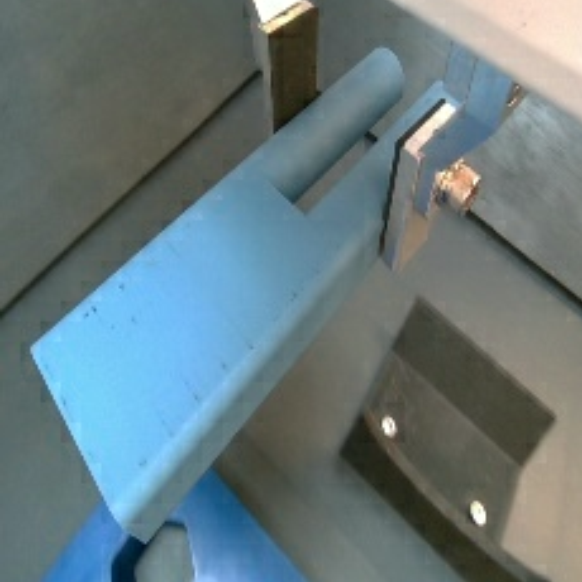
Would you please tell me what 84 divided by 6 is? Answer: It is 14.
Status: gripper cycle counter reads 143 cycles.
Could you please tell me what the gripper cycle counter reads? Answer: 143 cycles
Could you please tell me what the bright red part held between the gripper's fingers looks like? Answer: The part between the fingers is actually blue, not red, with a broad flat-faced section and a rounded bar extending from it.
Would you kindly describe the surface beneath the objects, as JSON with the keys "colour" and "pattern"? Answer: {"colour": "grey", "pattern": "plain, with dark straight seams"}
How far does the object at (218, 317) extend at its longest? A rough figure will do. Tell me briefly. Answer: Best guess, 6 inches.
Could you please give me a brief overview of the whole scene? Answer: A light blue part with a wide block-like section and a rounded bar is seen up close between two gripper fingers. Below it is a grey surface with dark seams, a darker blue piece at the bottom, and a dark angular piece with two shiny round fasteners on the right.
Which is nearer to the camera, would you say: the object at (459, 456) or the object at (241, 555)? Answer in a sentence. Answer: The object at (241, 555) is in front.
